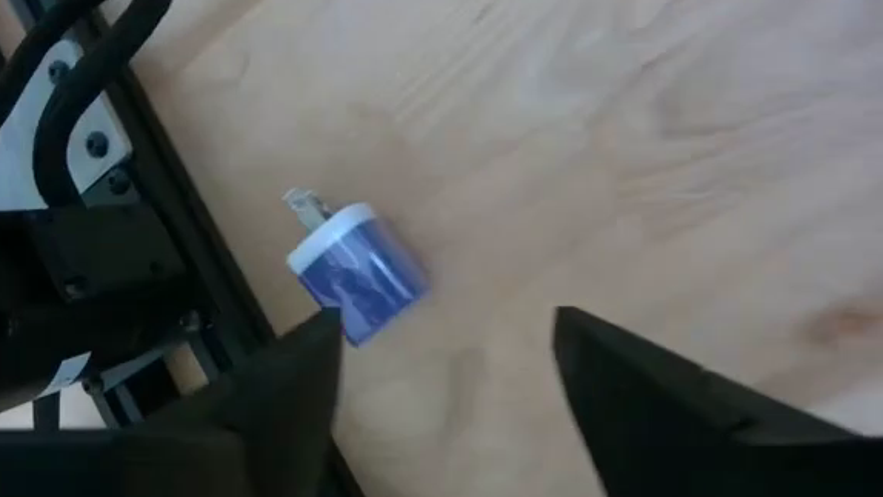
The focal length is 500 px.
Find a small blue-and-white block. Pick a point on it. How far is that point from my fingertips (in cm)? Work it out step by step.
Where the fingertips would meet: at (445, 323), depth ≈ 11.0 cm
Small blue-and-white block: at (354, 274), depth ≈ 16.2 cm
Forward = object depth - fingertip depth = 16.2 - 11.0 = 5.2 cm
Right of the fingertips ≈ -2.5 cm
Down from the fingertips ≈ -0.7 cm
Total distance = sqrt(forward^2 + right^2 + down^2) = sqrt(5.2^2 + (-2.5)^2 + (-0.7)^2) = 5.8 cm
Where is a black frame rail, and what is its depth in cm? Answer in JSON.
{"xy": [196, 262], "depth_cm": 15.0}
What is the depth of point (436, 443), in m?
0.176
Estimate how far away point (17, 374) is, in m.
0.122
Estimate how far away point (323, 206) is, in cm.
18.0
